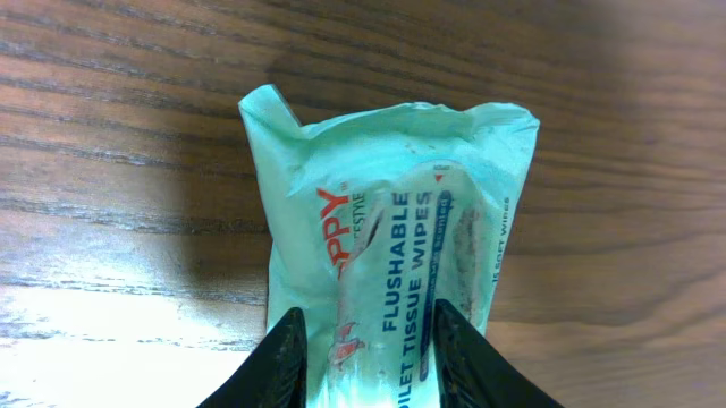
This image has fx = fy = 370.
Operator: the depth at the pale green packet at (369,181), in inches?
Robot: 3.4
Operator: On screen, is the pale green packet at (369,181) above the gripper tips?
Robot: yes
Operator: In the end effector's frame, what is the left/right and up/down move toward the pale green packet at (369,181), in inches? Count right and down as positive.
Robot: [0.1, -1.5]
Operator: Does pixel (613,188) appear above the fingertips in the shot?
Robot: yes
